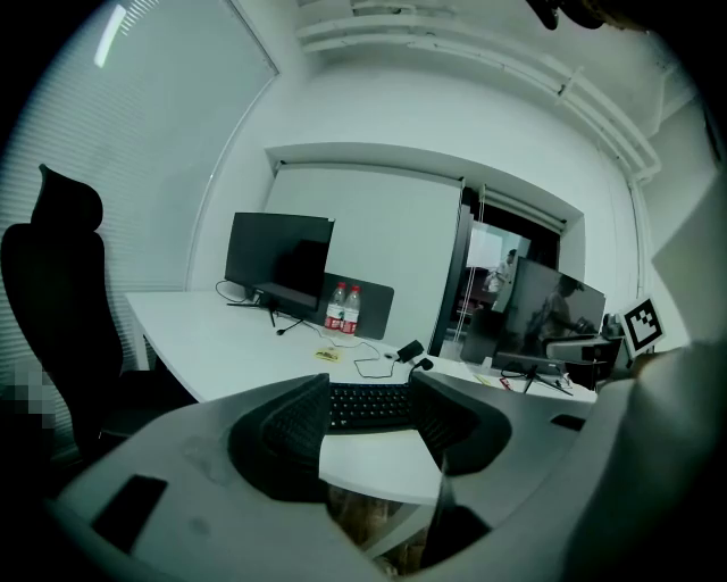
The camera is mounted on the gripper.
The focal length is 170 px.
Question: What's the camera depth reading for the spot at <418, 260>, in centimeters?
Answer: Looks like 87.4cm.

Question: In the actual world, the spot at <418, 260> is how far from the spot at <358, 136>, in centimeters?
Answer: They're about 77.8cm apart.

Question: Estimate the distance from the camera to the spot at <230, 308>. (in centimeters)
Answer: 64.0cm, roughly.

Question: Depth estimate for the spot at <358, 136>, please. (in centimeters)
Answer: Roughly 76.7cm.

